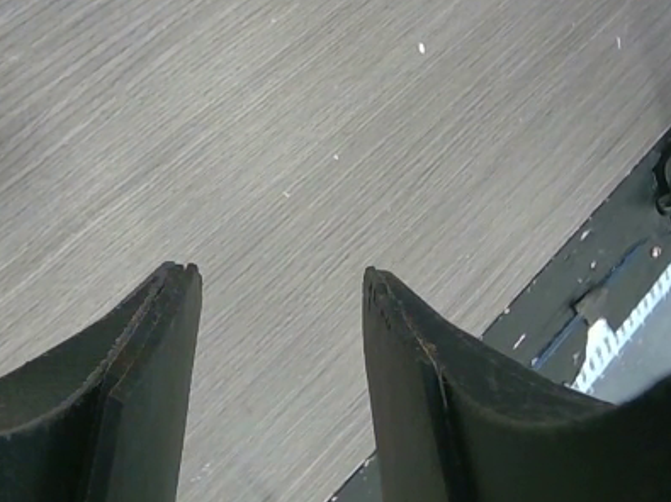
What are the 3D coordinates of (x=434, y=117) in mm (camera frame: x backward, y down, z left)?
(-383, -77, -56)

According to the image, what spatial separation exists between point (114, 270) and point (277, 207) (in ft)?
0.284

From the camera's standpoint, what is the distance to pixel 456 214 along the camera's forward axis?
41.2 cm

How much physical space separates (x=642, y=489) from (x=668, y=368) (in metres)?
0.636

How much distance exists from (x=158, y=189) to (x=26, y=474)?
25.2 cm

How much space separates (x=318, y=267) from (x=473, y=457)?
0.294 m

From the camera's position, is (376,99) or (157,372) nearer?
(157,372)

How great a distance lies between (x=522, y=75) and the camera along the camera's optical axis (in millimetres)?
418

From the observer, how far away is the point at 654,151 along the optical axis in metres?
0.525

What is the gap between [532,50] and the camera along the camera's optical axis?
1.370 feet

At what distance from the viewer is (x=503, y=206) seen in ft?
1.429

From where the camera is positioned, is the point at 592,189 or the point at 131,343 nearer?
the point at 131,343

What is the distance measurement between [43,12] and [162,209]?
0.097 meters

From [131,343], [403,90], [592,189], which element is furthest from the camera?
[592,189]

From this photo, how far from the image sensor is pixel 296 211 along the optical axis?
1.122 ft

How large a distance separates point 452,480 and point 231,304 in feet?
0.876

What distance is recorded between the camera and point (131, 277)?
297 millimetres

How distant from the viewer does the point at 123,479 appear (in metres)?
0.084

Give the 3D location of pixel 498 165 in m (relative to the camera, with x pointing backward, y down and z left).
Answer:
(-0.423, -0.054, -0.102)

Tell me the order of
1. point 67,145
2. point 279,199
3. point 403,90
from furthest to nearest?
point 403,90
point 279,199
point 67,145

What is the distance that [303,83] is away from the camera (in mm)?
325

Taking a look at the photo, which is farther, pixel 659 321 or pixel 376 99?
pixel 659 321

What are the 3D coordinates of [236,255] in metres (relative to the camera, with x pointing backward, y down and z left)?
(-0.327, 0.002, 0.049)
